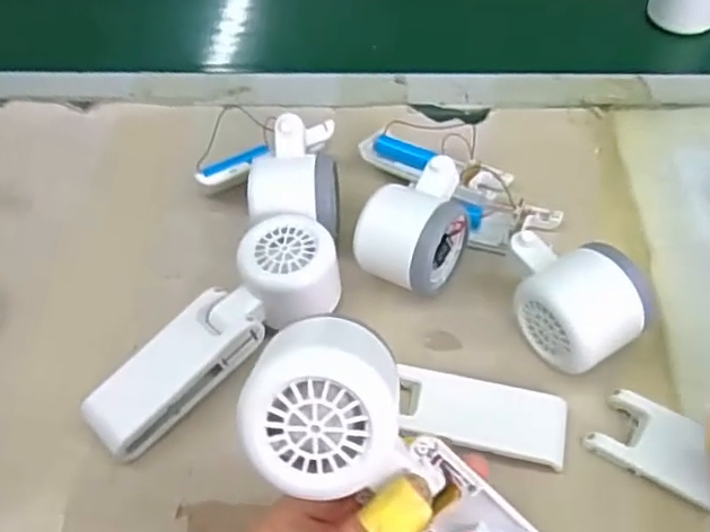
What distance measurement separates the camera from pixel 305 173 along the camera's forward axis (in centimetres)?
44.3

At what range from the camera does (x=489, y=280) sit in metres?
0.45

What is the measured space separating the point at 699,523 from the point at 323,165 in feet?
0.93

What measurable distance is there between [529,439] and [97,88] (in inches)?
16.70

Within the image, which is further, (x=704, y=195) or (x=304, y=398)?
(x=704, y=195)

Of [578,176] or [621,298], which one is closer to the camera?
[621,298]

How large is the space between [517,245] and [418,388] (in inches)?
3.93

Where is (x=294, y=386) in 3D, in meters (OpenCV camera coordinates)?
(-0.021, 0.042, 0.250)

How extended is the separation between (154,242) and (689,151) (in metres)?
0.37

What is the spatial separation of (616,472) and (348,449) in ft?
0.61

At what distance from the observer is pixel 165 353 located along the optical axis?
39.5 cm

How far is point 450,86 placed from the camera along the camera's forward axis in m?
0.55

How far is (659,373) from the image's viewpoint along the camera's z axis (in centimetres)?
40.1

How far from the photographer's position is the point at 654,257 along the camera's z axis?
44.9 centimetres

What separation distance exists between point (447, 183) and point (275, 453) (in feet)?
0.77

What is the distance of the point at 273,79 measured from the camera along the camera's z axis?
57.5 centimetres

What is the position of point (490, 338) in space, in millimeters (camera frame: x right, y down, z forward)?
(80, 43, 422)

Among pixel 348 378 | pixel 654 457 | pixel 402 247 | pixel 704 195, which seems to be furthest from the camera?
pixel 704 195

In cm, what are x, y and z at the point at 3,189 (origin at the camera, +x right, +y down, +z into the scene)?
(-25.4, -5.5, 51.5)

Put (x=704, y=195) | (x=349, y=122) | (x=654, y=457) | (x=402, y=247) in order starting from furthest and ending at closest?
(x=349, y=122)
(x=704, y=195)
(x=402, y=247)
(x=654, y=457)

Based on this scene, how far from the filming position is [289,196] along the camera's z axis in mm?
439

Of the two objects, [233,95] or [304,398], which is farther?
[233,95]

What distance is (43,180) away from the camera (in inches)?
20.28
